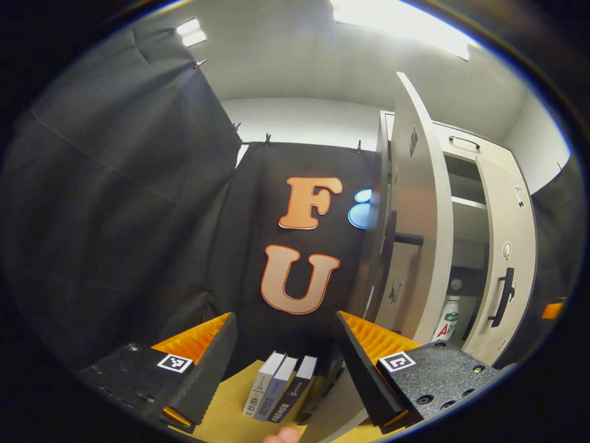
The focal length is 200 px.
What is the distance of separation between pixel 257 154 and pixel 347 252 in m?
0.789

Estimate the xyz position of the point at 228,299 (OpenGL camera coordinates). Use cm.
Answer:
(-29.3, -40.0, -78.1)

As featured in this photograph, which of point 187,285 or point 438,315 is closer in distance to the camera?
point 438,315

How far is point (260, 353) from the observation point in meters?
0.725

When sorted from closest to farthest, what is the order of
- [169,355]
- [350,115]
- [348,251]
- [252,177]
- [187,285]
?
[169,355], [187,285], [348,251], [252,177], [350,115]

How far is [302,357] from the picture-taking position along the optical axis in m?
0.471

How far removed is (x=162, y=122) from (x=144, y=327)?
76.8 cm

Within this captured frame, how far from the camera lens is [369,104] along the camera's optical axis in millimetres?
1816

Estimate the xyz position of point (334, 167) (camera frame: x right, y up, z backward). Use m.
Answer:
(0.207, 0.316, -0.970)

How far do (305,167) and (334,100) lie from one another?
163.6 centimetres

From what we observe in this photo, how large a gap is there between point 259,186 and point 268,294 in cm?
60.6

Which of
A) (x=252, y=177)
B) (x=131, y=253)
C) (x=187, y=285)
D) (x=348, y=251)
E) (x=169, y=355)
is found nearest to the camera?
(x=169, y=355)

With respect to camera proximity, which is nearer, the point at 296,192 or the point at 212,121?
the point at 212,121

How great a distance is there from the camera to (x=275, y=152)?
106.9 centimetres

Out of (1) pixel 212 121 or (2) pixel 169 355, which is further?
(1) pixel 212 121

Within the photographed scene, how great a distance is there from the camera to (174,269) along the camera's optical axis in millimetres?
600

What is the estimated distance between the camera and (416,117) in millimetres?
173

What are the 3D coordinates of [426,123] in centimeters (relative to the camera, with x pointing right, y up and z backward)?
(14.9, 12.5, -15.7)

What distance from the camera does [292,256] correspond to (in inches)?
33.03

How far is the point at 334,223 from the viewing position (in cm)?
86.9

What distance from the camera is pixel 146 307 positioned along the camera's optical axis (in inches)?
17.66

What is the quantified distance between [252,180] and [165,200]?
1.759 feet

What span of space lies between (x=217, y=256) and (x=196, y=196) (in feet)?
1.053
